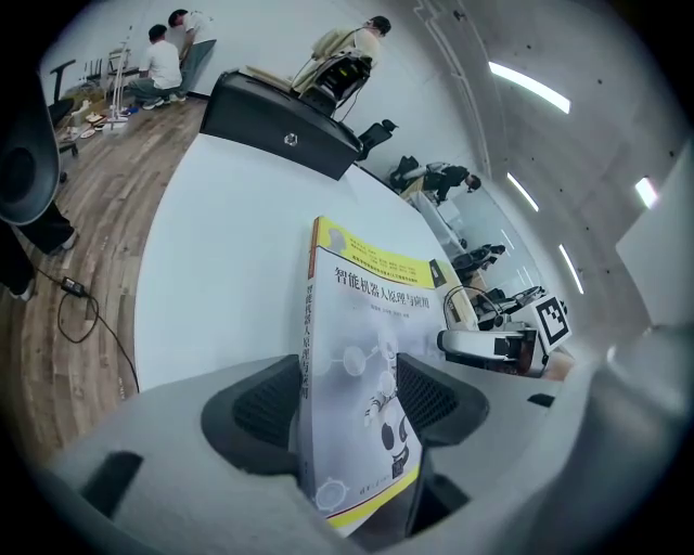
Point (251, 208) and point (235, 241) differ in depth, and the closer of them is point (235, 241).
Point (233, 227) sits 11.6 cm from the camera.
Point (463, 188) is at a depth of 427.5 cm.
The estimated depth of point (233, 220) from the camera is 11.8 cm.
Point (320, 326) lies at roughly 11.7 cm from the camera.
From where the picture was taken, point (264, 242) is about 13.0 cm away.
